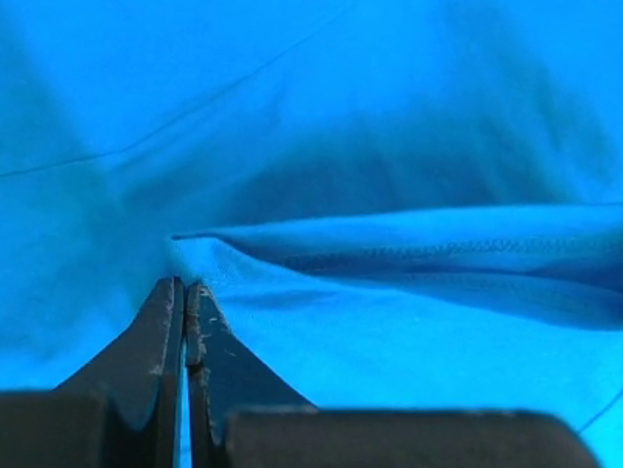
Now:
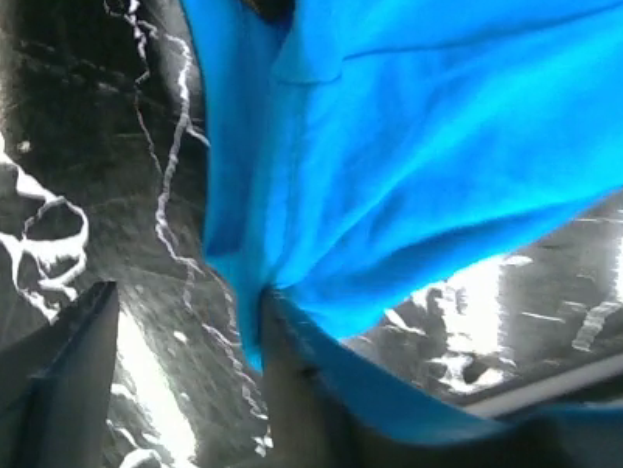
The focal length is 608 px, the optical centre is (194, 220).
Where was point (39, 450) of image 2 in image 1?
on the gripper
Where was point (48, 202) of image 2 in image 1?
out of view
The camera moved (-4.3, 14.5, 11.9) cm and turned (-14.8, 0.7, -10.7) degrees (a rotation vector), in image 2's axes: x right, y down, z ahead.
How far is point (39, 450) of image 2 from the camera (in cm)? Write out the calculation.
Match in image 1: it moves with the camera, so can't triangulate
Estimated depth ≈ 7.0 cm
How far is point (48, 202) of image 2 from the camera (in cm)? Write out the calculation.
Match in image 1: out of view, so can't triangulate
Estimated depth ≈ 16.7 cm
